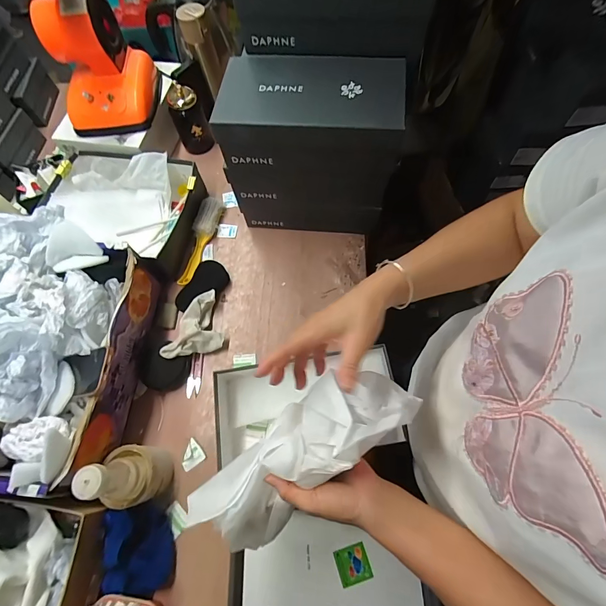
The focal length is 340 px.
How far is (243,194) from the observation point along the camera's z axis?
68.7cm

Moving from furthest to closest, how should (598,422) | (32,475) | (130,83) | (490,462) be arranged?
(130,83) → (32,475) → (490,462) → (598,422)

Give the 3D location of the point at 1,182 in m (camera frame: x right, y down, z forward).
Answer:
(-0.738, -0.296, 0.841)

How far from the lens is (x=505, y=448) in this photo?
0.860 feet

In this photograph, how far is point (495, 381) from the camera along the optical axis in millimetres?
283

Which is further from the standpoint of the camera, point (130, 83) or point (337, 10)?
point (130, 83)

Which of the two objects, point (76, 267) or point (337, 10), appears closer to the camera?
point (337, 10)

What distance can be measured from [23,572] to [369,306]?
1.907 feet

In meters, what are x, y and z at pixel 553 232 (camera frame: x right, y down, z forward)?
(0.200, -0.056, 0.274)

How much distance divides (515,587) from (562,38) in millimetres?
962

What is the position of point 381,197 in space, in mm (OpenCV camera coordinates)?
(151, -204, 663)

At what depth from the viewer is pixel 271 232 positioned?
31.05 inches

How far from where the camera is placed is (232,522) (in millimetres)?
381

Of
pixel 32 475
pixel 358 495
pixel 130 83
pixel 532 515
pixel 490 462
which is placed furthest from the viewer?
pixel 130 83

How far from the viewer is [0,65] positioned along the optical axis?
81.9 centimetres

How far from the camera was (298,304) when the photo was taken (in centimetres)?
72.2

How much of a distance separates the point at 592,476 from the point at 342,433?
195 mm

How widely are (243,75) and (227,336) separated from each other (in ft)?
1.522

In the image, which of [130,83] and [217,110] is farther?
[130,83]

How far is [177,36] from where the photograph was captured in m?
0.825

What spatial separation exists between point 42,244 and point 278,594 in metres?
0.683

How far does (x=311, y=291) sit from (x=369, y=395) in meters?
0.385

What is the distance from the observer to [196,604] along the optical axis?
0.543 m
